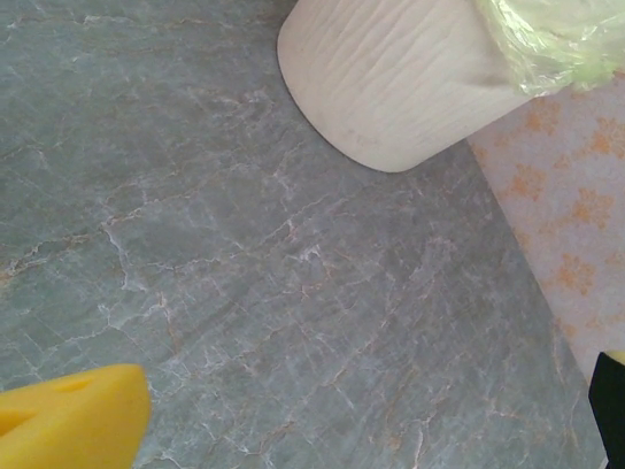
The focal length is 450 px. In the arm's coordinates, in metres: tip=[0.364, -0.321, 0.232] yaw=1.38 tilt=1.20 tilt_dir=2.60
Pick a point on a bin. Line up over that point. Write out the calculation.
Bin: pixel (391, 59)
Spot straight below the gripper: (91, 462)
Error right in the picture ≈ 0.104 m
Error up in the picture ≈ 0.286 m
Picture right, in the arm's axes = (cos(yaw), sin(yaw)) = (cos(1.38), sin(1.38)) = (0.190, 0.982)
Picture up, in the arm's axes = (-sin(yaw), cos(yaw)) = (-0.982, 0.190)
Move = error right * picture right + error up * picture up = 0.104 * (0.190, 0.982) + 0.286 * (-0.982, 0.190) = (-0.261, 0.156) m
New position = tip + move = (0.364, -0.321) + (-0.261, 0.156) = (0.103, -0.165) m
Distance to move = sqrt((-0.261)^2 + 0.156^2) = 0.304 m
Already lined up (within 0.02 m)? 0.304 >= 0.02, so no
